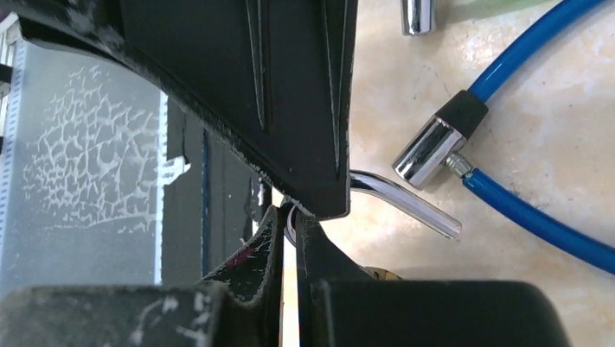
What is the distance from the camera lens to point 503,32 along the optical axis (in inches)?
8.59

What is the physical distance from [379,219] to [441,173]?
4.9 centimetres

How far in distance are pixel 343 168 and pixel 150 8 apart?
65 mm

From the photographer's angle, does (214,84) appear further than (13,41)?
No

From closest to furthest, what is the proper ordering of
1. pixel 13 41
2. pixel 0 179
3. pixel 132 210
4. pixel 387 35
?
1. pixel 387 35
2. pixel 132 210
3. pixel 0 179
4. pixel 13 41

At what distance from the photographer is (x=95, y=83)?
45.3cm

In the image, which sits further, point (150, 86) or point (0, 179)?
point (0, 179)

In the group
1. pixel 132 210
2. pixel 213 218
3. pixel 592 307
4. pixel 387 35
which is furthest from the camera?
pixel 132 210

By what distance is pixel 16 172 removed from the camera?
539 mm

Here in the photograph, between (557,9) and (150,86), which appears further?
(150,86)

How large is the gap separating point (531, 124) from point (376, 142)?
0.298 feet

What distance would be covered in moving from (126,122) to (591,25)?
0.407 meters

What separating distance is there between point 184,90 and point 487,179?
0.171 meters

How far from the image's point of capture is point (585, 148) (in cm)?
19.0

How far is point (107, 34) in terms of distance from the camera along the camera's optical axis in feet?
0.255

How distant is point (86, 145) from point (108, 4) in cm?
42.8

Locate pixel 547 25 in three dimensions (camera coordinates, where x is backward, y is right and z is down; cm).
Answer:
(-19.5, 12.7, -7.9)

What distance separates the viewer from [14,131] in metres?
0.562

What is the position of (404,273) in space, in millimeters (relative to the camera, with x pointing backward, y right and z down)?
(-231, 59, 61)

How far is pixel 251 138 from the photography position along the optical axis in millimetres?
100

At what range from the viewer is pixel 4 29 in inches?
25.03

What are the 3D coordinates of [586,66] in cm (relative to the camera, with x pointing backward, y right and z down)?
(-19.4, 14.7, -5.7)

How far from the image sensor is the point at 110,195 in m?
0.402
